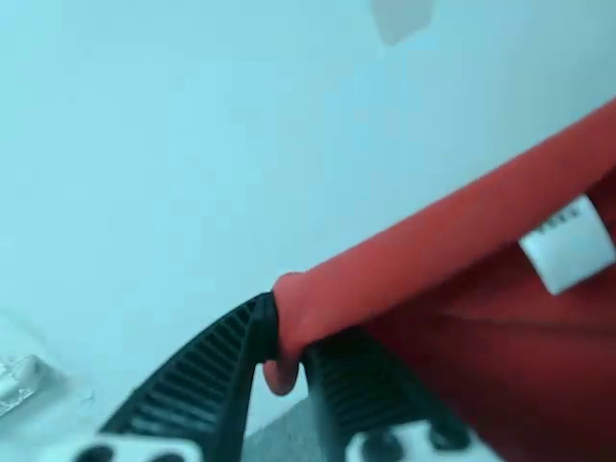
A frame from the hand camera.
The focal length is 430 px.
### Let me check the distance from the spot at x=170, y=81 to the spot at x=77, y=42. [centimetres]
8.8 centimetres

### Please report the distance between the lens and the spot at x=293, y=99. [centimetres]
48.6 centimetres

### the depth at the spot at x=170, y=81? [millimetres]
444 millimetres

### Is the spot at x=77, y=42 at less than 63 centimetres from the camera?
Yep

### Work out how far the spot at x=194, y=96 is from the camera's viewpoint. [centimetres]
45.5 centimetres

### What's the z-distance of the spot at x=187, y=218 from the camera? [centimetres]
48.8 centimetres

